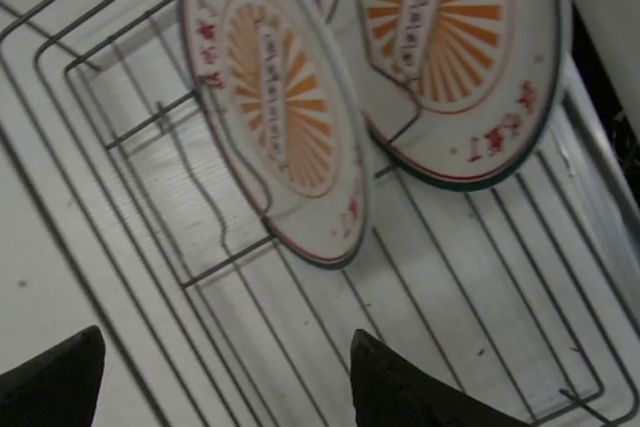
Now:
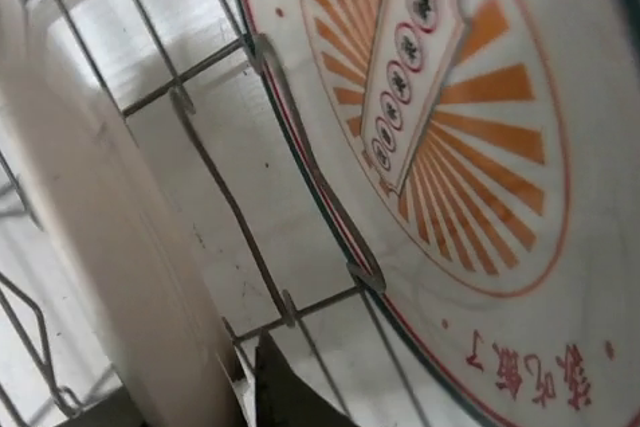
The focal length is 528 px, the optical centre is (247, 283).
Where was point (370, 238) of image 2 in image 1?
[393, 126]
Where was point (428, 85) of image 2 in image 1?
out of view
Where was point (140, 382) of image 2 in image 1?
on the gripper
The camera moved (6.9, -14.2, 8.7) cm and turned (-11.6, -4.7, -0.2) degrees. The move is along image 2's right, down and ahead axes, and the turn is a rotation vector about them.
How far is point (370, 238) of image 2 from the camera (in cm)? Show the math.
Same point in image 1: (393, 126)
Lens distortion: small
Without the rotation = (393, 126) rotated by (11.6, 4.7, 0.2) degrees = (457, -6)
Disparity in y = -6 - 238 = -244 px
Pixels from centre = -6 - 283 = -289 px
Depth = (focal length * move down - pixels from centre * move ahead) / disparity = (528 * (-14.2) - (-289) * 8.7) / (-244) = (-7497.6 - (-2514.3)) / (-244) = -4983.3 / (-244) = 20.4 cm
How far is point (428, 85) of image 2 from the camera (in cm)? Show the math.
Same point in image 1: out of view, so can't triangulate
Depth ≈ 11.7 cm
